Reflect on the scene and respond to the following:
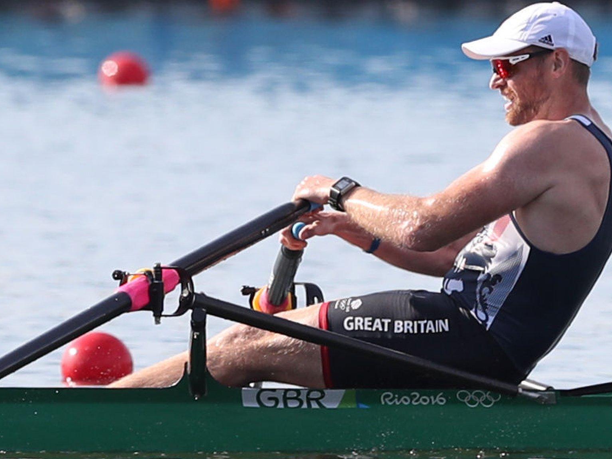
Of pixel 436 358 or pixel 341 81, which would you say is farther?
pixel 341 81

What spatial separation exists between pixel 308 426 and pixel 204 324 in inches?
21.3

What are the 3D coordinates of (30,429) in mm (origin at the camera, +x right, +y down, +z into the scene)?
(-927, 674, 10303)

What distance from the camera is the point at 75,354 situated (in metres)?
13.7

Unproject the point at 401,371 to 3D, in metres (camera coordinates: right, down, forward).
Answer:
(0.32, 0.48, 10.44)

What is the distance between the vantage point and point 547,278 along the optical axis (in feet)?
32.8

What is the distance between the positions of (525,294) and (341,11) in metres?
61.9

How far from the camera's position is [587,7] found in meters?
71.6

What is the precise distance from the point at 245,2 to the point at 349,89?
30.9 metres

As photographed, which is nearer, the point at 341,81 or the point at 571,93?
the point at 571,93

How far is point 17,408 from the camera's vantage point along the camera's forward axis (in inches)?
405

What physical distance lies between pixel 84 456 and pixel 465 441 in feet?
4.24

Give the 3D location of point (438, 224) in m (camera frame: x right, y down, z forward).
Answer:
(0.43, -0.01, 9.93)

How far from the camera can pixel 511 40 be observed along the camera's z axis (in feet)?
33.2

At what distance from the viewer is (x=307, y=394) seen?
10.3 metres

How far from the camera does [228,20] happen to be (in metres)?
68.2

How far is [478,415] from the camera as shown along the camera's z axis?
10.3 m

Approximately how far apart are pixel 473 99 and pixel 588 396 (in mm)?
31529

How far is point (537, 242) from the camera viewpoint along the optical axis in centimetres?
993

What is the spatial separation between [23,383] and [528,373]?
4.54m

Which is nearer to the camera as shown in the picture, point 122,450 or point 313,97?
point 122,450
